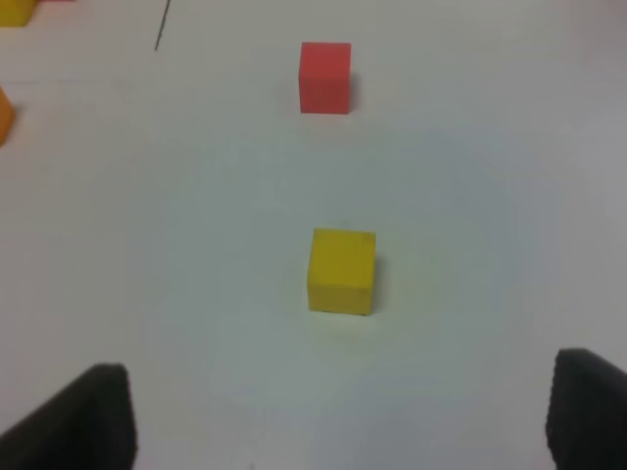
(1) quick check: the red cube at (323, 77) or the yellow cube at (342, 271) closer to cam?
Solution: The yellow cube sits closer.
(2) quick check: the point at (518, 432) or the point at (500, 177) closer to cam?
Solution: The point at (518, 432) sits closer.
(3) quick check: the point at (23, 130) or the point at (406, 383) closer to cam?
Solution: The point at (406, 383) sits closer.
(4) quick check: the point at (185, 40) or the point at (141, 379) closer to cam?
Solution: The point at (141, 379) sits closer.
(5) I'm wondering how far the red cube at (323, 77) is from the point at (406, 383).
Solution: Somewhere around 9.6 in.
